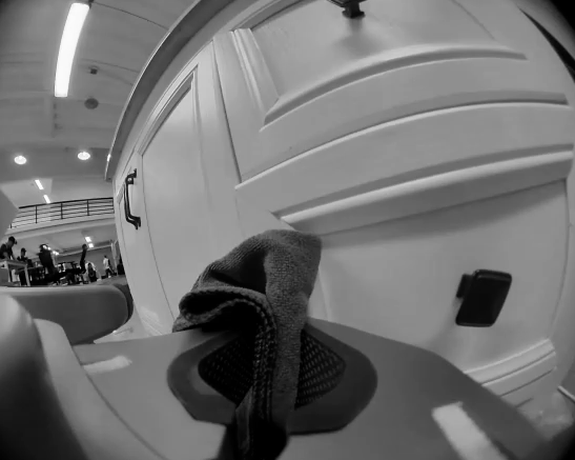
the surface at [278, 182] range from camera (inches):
4
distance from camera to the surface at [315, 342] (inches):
2
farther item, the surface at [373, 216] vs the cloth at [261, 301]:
surface at [373, 216]
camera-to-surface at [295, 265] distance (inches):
3
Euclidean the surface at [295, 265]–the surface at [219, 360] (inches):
2
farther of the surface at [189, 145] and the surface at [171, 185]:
surface at [171, 185]
